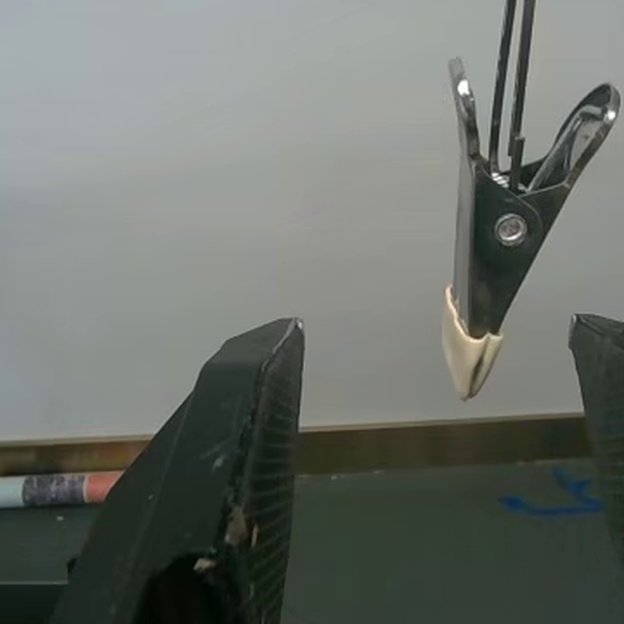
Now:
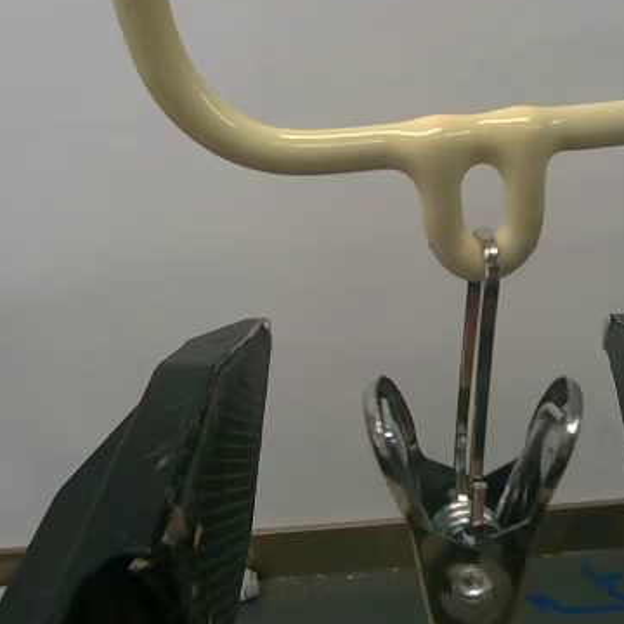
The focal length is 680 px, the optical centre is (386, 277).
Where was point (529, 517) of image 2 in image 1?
moved
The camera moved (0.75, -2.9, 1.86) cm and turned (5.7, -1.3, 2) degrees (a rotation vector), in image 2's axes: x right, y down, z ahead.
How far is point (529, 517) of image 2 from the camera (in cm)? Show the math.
In image 1: it moved, so can't triangulate
Depth by eye: about 11.1 cm
